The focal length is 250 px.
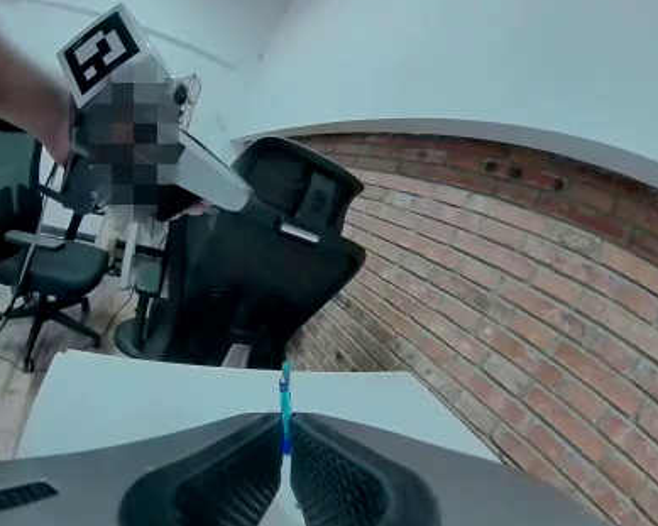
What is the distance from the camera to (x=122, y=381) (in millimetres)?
255

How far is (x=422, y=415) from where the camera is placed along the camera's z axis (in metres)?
0.537

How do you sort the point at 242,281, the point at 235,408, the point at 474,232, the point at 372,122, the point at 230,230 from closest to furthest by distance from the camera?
the point at 235,408 → the point at 230,230 → the point at 242,281 → the point at 474,232 → the point at 372,122

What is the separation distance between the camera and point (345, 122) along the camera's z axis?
1.052 m

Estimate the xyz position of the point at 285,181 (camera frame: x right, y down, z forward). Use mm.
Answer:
(-94, -182, 557)

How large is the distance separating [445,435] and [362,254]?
1.674 ft

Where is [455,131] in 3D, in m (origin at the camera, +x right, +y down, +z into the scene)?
(0.390, -0.401, 0.725)

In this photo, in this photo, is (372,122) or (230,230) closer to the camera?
(230,230)

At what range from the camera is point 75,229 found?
1.027 metres

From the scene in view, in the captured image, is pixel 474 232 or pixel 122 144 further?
pixel 474 232

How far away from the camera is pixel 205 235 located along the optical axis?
526mm

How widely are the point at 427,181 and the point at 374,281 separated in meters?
0.385

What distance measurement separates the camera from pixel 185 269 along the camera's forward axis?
22.36 inches

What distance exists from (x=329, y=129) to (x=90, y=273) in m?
1.331

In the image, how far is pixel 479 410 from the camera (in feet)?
1.840

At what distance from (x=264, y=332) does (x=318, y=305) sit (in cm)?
19.2

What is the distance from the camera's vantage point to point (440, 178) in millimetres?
814

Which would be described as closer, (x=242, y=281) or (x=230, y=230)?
(x=230, y=230)

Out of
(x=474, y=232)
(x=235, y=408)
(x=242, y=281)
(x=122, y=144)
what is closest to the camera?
(x=122, y=144)

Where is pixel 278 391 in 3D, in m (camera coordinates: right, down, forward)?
(-0.084, 0.222, 0.402)

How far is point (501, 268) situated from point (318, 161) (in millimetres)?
528

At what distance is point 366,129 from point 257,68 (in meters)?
2.157

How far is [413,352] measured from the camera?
29.15 inches
